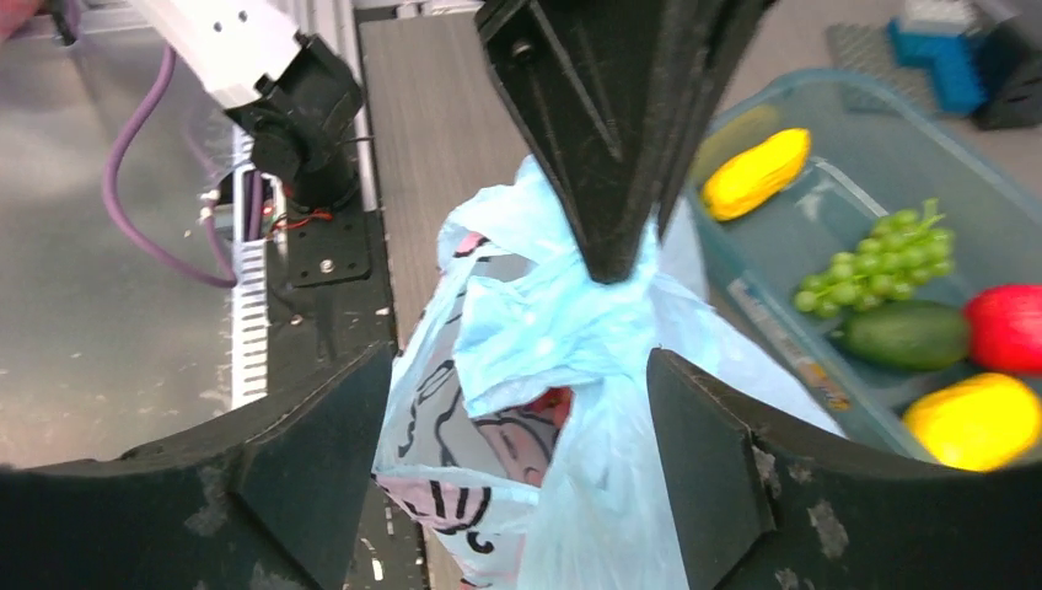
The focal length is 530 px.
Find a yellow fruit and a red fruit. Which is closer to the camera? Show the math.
Yellow fruit: at (757, 172), depth ≈ 47.2 cm
Red fruit: at (1004, 310), depth ≈ 40.8 cm
Compare the depths: 40.8 < 47.2
Closer to the camera: red fruit
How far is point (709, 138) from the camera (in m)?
0.46
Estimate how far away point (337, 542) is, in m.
0.11
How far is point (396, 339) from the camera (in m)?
0.45
